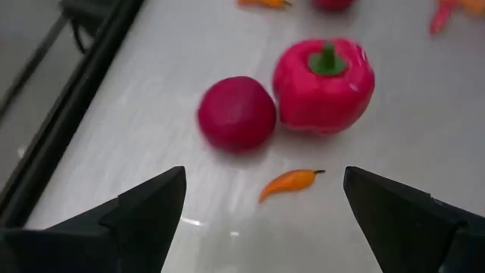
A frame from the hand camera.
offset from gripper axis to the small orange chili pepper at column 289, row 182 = right: 0.028 m, down: 0.051 m
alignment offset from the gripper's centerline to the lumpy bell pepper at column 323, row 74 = right: 0.044 m, up: 0.039 m
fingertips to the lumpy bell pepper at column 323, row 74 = 0.097 m
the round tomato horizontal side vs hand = left
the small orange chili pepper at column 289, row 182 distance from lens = 0.210 m
